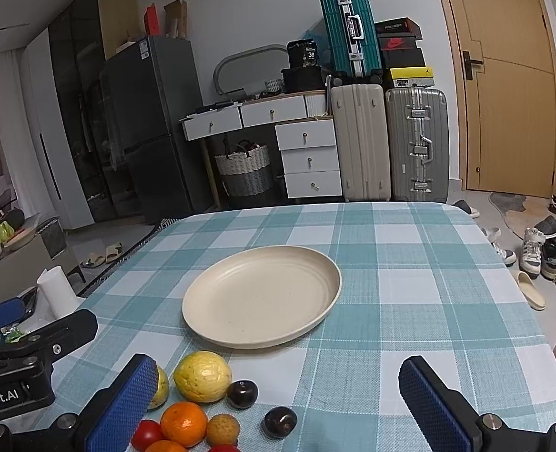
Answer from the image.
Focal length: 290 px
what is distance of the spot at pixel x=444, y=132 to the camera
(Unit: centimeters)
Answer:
~137.1 cm
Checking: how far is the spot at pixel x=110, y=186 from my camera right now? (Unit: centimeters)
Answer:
~238.5 cm
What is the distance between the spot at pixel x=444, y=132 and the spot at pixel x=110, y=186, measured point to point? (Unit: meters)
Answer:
~2.641 m
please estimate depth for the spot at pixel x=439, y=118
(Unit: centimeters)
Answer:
~134.6 cm
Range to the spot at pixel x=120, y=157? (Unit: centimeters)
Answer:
~221.7 cm
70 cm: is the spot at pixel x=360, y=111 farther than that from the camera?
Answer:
yes
